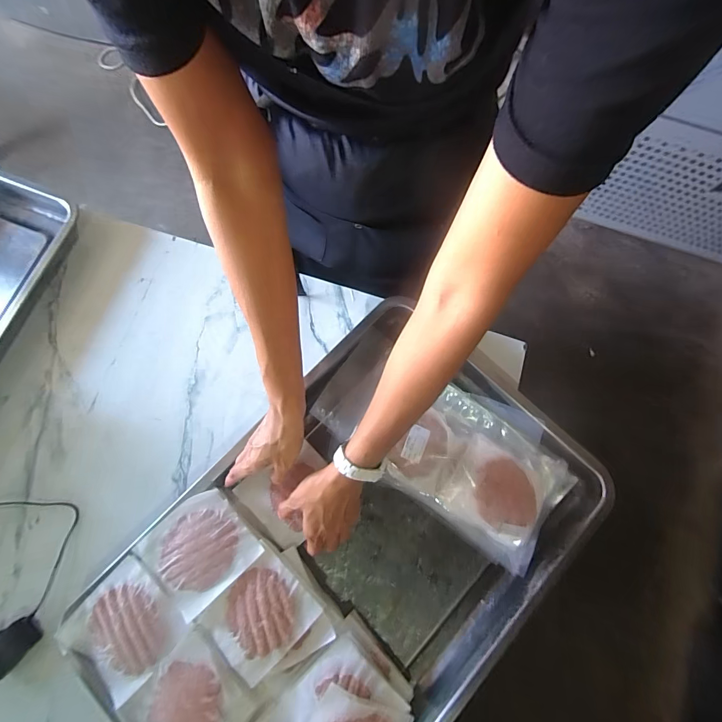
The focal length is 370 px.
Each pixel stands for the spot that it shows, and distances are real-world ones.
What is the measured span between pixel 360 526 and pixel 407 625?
5.13 inches

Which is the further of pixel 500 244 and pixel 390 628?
pixel 390 628

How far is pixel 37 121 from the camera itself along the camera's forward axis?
1.495 metres

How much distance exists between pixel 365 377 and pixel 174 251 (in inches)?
14.06

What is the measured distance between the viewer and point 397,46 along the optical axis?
0.656ft

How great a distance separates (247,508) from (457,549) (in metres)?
0.275

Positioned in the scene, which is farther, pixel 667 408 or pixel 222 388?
pixel 667 408

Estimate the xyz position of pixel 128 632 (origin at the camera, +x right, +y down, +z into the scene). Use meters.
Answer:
(-0.259, 0.302, 0.409)

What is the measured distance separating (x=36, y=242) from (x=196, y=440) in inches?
15.88

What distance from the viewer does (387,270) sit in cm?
52.8

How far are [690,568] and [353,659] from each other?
121.9cm

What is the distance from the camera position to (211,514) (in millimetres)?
439

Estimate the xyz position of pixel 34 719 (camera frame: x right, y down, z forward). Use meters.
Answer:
(-0.375, 0.411, 0.421)

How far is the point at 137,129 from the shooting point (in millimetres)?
1479

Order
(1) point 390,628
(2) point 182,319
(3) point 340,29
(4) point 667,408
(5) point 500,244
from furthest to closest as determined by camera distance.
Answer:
1. (4) point 667,408
2. (2) point 182,319
3. (1) point 390,628
4. (5) point 500,244
5. (3) point 340,29

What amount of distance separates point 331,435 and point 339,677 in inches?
10.49

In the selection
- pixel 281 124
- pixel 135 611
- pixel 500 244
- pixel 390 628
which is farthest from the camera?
pixel 390 628

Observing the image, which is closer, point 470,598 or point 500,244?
point 500,244

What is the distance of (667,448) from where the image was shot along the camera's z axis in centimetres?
119.9

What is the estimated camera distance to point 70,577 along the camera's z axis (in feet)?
1.517

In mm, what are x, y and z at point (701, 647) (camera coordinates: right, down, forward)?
(943, 793, 1018)

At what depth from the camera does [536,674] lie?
1.125 m

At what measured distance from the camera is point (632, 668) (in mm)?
1054
